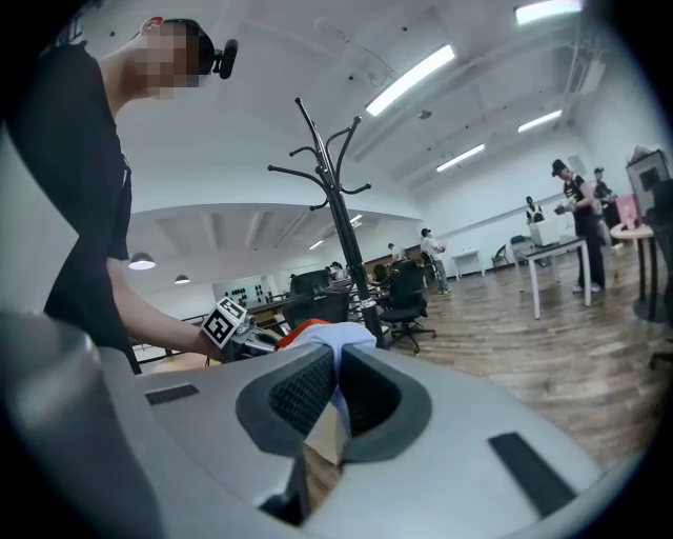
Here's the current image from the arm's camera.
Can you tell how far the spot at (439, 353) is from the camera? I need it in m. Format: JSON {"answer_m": 1.40}
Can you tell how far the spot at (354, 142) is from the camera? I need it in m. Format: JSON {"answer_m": 2.66}
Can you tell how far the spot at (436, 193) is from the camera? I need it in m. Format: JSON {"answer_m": 4.12}
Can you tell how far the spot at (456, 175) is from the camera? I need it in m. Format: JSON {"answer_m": 3.54}
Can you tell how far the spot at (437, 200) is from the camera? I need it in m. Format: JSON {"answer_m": 4.16}
